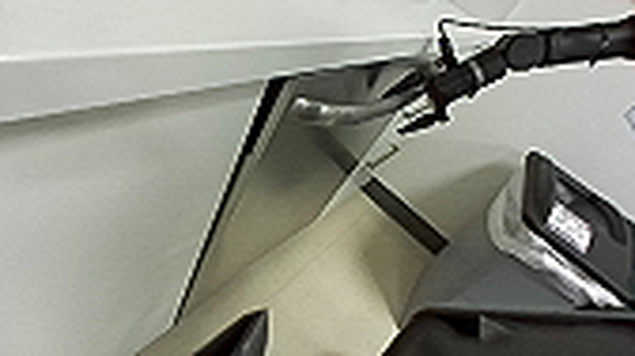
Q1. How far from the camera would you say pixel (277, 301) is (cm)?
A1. 112.0

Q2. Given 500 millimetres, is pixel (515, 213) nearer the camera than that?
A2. no

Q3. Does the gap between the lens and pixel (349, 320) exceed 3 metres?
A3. no

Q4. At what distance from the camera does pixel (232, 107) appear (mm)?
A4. 385

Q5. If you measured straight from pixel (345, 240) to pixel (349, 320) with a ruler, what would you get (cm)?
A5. 34.7

